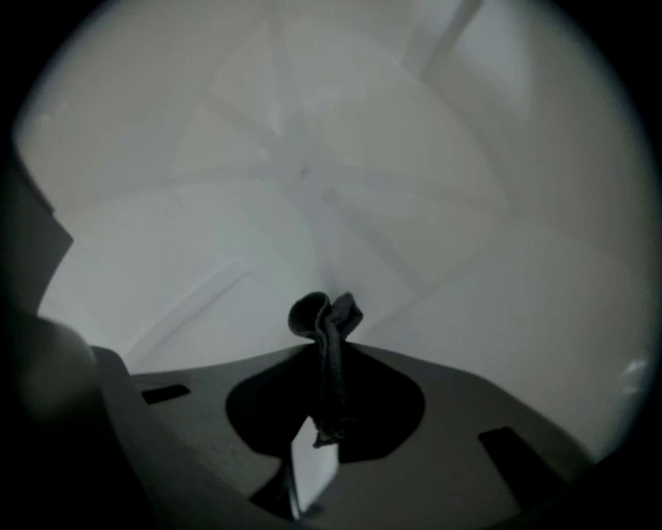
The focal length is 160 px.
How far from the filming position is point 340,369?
0.272 ft

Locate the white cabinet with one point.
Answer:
(311, 156)

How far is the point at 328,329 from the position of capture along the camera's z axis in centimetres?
10.5

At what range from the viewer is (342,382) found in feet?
0.252

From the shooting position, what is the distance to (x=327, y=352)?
92 mm
